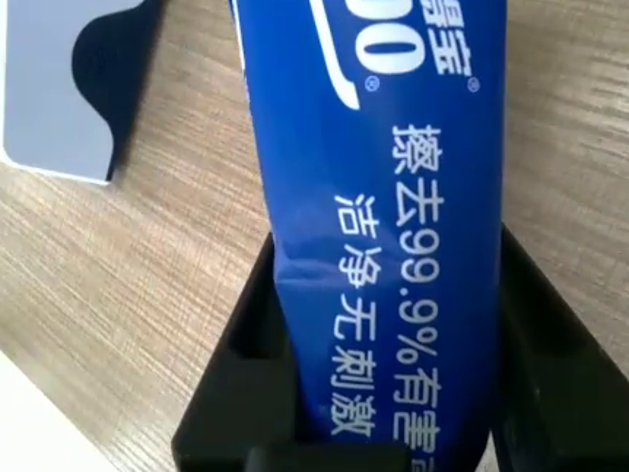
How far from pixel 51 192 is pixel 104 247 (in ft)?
0.165

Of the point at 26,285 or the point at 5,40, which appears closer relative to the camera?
the point at 5,40

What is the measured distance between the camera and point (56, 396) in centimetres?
26.2

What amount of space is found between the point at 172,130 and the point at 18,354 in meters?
0.167

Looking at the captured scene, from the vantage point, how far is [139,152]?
227 mm

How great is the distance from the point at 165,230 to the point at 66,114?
0.208 ft

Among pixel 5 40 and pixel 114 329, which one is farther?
pixel 114 329

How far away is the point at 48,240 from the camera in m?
0.264

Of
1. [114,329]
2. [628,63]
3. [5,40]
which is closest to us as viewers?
[628,63]

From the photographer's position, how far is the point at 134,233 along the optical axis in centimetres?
22.9

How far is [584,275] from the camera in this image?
13.3cm

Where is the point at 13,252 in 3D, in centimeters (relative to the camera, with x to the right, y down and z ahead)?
(-16.9, 0.9, 28.1)

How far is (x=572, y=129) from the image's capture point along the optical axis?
0.439 feet

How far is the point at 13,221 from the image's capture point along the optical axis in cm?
28.0

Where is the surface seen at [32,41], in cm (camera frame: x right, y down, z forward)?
(-10.8, -7.5, 19.0)

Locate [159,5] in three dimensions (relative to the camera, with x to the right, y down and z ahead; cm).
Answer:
(-6.9, -10.4, 22.0)

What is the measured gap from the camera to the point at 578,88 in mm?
133

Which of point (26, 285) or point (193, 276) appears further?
point (26, 285)

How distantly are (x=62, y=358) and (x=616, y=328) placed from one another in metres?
0.257

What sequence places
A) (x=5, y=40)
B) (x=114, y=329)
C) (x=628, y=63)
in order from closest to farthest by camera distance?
(x=628, y=63)
(x=5, y=40)
(x=114, y=329)

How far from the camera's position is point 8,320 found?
0.284 metres

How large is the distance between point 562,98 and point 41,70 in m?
0.193

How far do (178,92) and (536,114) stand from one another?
5.85 inches
